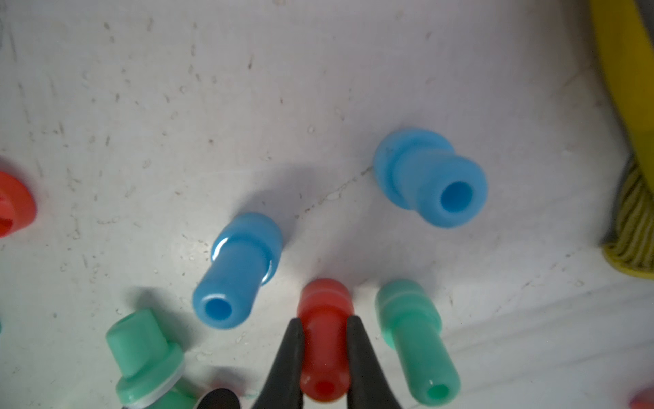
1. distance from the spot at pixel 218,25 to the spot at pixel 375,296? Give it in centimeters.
12.1 cm
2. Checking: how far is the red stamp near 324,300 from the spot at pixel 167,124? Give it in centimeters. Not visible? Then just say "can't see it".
9.0 cm
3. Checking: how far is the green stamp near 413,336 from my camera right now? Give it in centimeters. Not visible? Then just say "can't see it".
8.8 cm
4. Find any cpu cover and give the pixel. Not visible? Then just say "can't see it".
can't see it
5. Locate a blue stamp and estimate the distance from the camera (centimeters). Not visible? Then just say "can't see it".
240,269, 7.4 cm
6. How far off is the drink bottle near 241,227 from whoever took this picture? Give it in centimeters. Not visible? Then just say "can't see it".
can't see it
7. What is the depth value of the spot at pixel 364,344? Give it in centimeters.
7.7 cm
